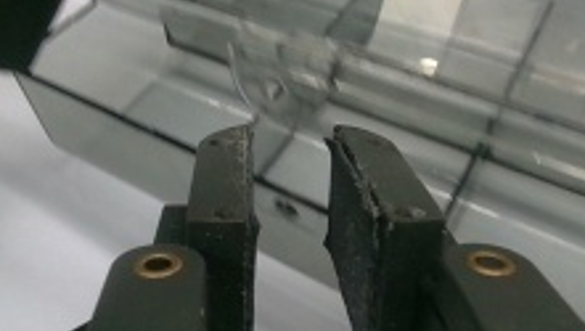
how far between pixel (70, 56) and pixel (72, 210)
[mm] 48 millimetres
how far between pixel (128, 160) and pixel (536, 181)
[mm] 117 millimetres
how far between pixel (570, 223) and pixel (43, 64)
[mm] 156 millimetres
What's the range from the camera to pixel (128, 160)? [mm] 149 millimetres
